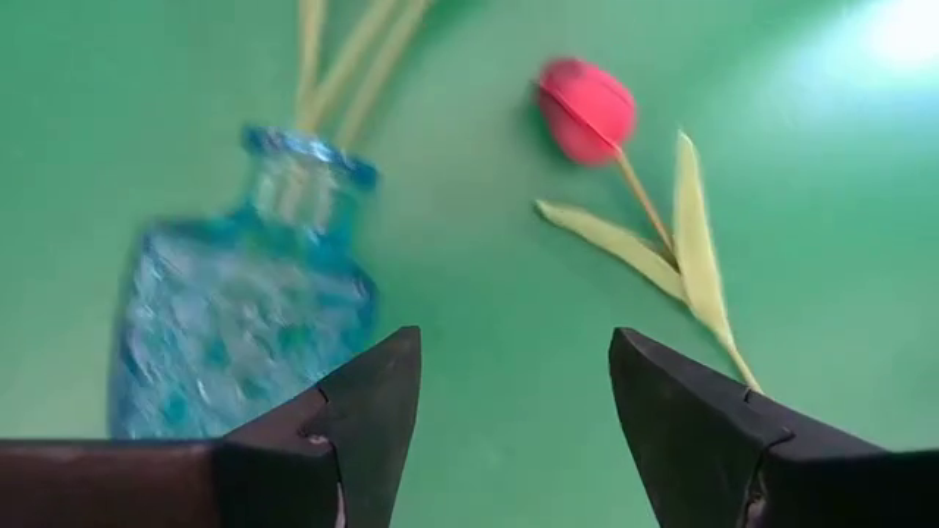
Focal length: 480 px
Q: The toppled blue vase - right of the hand or not? Write 1 for yes and 0 for no.
A: 0
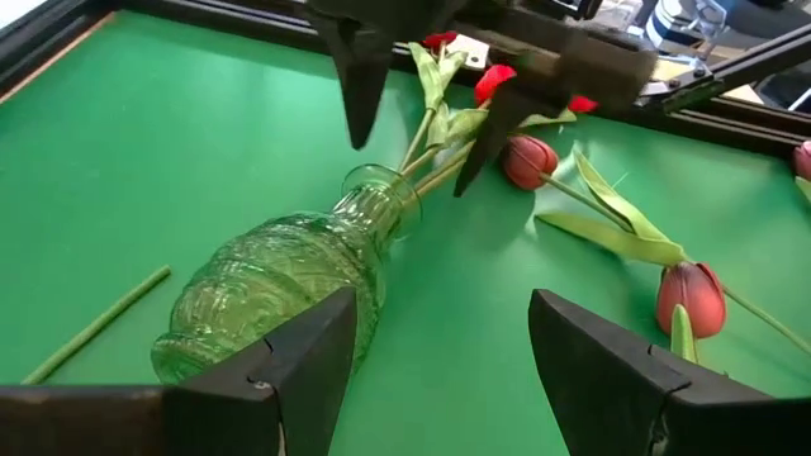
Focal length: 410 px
Q: The loose stem at (95, 322) - right of the hand or not? Write 1 for yes and 0 for no.
A: 0
